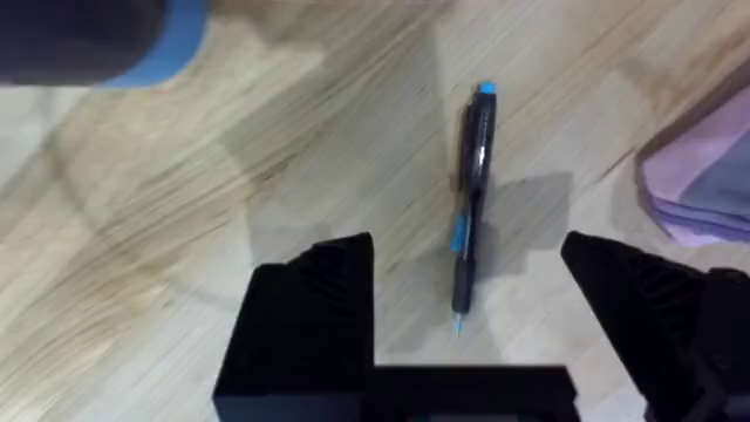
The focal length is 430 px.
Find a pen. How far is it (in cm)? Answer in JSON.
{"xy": [471, 199], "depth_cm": 24.0}
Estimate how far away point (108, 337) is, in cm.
23.9
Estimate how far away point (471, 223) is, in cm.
24.4
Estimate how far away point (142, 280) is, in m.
0.233
